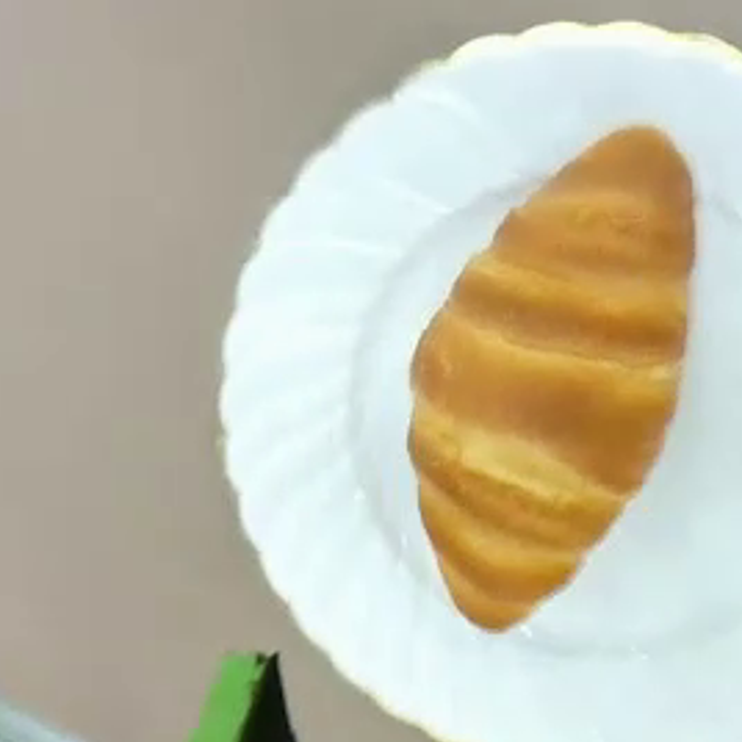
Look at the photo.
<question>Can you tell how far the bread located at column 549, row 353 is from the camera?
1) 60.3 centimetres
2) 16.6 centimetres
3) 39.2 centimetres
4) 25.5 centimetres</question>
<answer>4</answer>
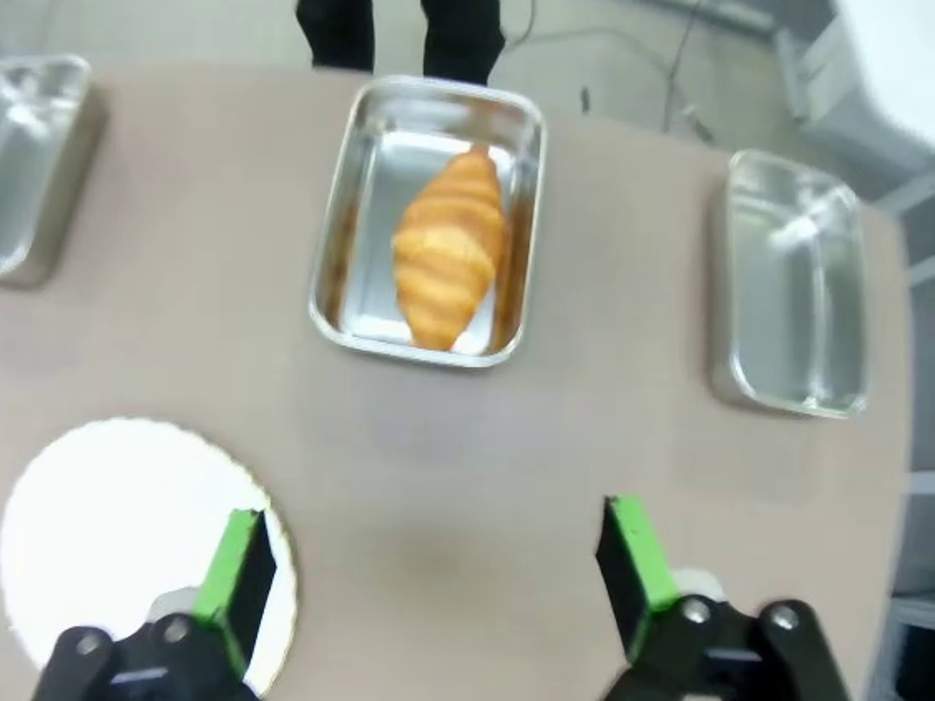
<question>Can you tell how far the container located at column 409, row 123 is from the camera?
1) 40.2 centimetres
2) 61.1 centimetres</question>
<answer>1</answer>
